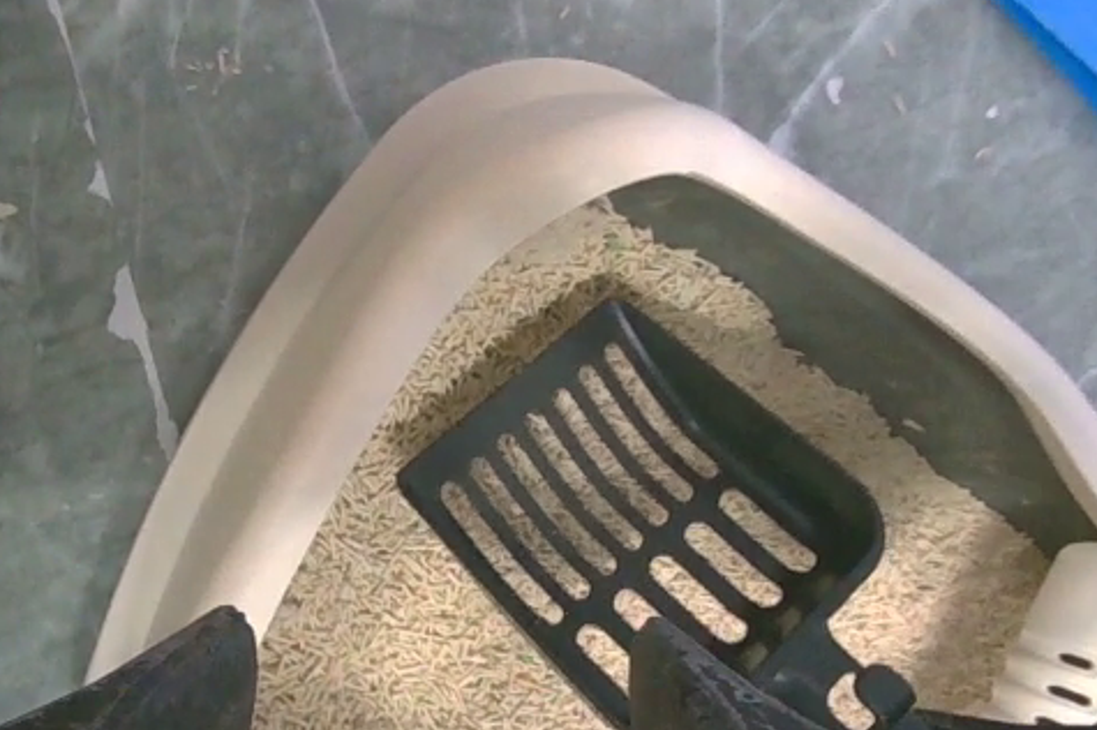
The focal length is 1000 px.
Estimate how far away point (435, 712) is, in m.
0.328
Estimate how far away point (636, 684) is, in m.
0.144
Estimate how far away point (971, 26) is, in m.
0.382
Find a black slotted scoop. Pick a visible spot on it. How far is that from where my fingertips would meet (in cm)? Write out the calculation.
Where the fingertips would meet: pixel (438, 627), depth ≈ 14.9 cm
Black slotted scoop: pixel (629, 502), depth ≈ 30.7 cm
Ahead = object depth - fingertip depth = 30.7 - 14.9 = 15.8 cm
Right of the fingertips ≈ 5.2 cm
Down from the fingertips ≈ -2.0 cm
Distance = √(ahead² + right² + down²) = √(15.8² + 5.2² + (-2.0)²) = 16.8 cm
